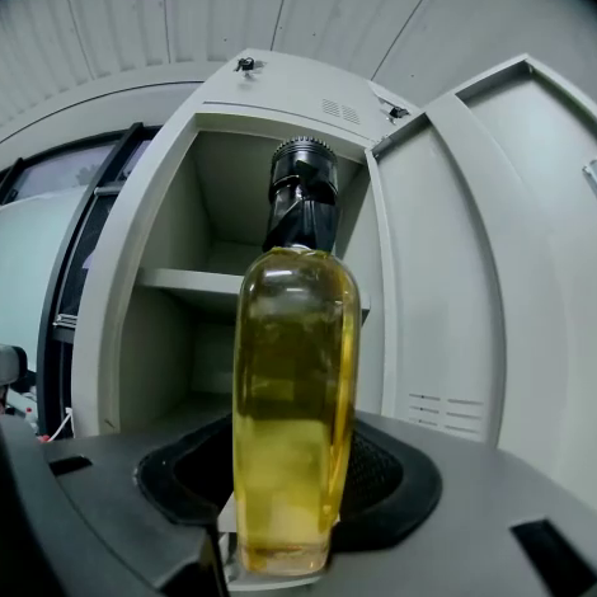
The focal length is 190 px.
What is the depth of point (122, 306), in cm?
13.2
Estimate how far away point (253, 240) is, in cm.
54.7
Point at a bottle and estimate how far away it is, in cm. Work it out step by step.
Pixel: (300, 301)
Endpoints: (235, 352), (357, 360)
Apparent size = sqrt((357 - 235)^2 + (360 - 352)^2) = 122 px
Real size: about 4.2 cm
Distance = focal length * real size / apparent size = 190 * 4.2 / 122 = 6.5 cm
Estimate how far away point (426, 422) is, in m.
0.131
